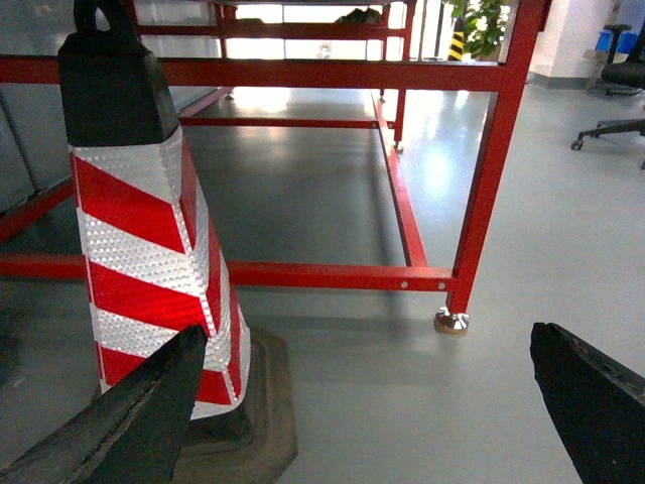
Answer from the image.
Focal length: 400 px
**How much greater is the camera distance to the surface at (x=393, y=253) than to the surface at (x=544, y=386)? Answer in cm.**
113.1

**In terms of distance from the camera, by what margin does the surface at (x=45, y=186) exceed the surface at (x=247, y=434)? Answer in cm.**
74.0

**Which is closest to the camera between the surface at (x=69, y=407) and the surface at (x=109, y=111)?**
surface at (x=109, y=111)

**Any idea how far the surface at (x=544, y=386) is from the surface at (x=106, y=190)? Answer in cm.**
48.4

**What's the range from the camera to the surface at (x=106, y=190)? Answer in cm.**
45.8

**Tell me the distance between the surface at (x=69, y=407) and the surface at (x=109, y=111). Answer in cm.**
59.0

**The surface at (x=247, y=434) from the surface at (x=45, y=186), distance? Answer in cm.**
124.7

